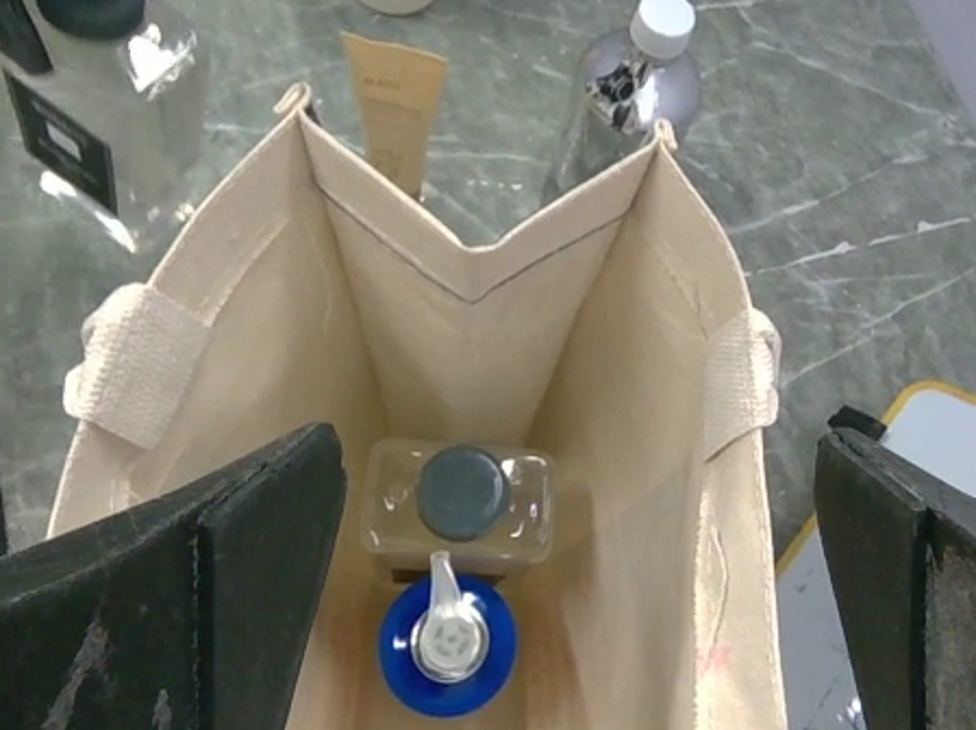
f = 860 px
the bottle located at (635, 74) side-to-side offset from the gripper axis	1.5cm right.
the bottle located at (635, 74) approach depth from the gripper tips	32.7cm.
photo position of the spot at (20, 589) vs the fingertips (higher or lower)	Lower.
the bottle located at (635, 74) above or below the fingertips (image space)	Above.
